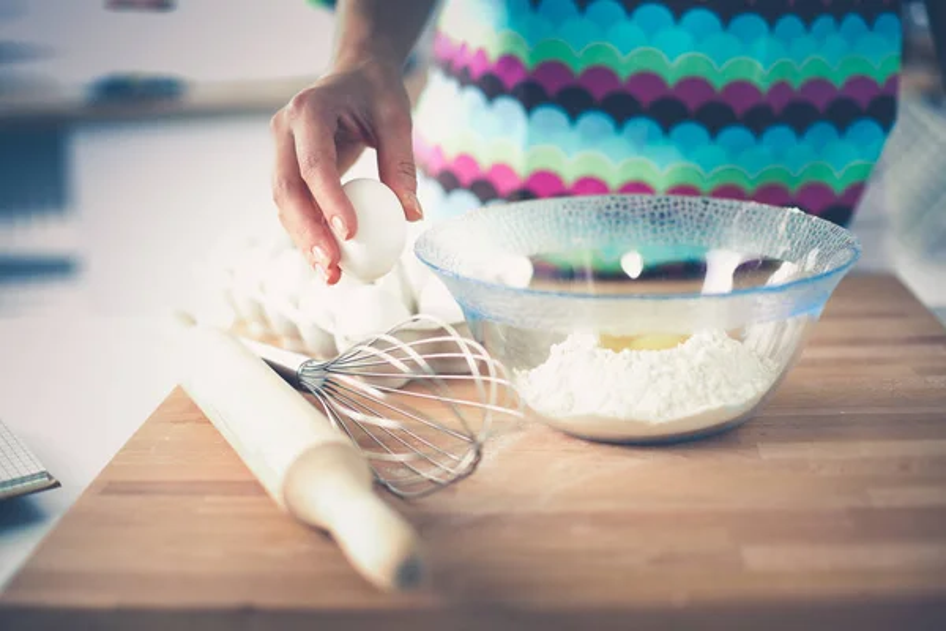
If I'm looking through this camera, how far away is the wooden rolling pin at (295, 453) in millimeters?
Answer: 651 mm
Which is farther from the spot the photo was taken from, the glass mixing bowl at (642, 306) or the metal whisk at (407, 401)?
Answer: The metal whisk
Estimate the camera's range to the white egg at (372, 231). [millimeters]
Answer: 768 mm
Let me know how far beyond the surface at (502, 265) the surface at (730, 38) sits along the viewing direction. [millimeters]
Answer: 127 mm
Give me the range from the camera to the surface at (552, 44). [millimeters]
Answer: 977 mm
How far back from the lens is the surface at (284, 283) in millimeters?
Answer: 902 mm
